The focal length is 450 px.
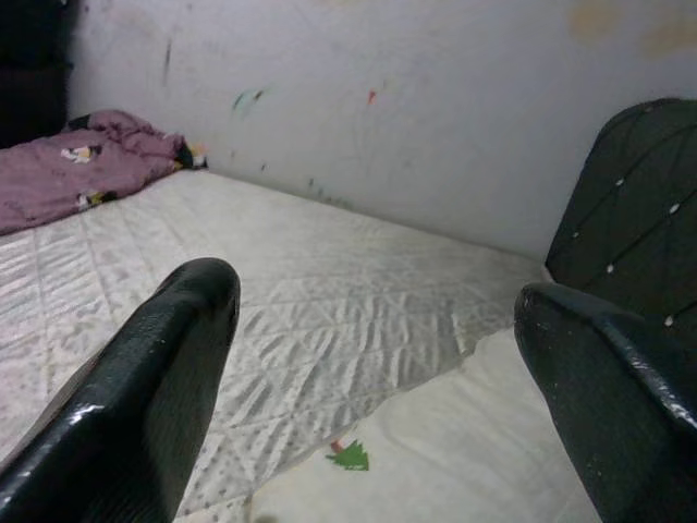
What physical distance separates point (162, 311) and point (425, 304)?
1000 mm

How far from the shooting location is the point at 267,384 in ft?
2.259

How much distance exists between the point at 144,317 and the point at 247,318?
787mm

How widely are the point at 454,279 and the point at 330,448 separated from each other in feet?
2.698

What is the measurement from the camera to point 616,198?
1.086 m

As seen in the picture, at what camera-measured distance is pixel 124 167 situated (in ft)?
4.446

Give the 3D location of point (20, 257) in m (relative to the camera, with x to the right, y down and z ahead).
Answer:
(-0.648, -0.003, 0.861)

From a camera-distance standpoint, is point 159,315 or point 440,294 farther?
point 440,294

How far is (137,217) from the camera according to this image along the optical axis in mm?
1139

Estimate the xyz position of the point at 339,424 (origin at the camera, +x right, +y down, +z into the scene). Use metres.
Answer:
(-0.018, 0.242, 0.647)

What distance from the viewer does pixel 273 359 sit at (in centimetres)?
74.6

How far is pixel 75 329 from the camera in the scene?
707 millimetres

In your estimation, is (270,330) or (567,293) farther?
(270,330)

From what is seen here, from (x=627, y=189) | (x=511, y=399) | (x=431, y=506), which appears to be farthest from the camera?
(x=627, y=189)

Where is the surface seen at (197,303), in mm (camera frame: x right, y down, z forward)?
(-27, 8, 78)

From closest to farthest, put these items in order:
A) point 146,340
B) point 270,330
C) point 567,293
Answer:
point 146,340
point 567,293
point 270,330

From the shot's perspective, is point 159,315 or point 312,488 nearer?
point 159,315

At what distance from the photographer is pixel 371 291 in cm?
104.5

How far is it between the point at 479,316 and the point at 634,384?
40.39 inches

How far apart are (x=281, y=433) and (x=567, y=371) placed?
0.588 meters

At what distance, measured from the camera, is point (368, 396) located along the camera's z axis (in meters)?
0.716

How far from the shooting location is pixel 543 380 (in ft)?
0.300

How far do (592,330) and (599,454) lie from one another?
20 millimetres
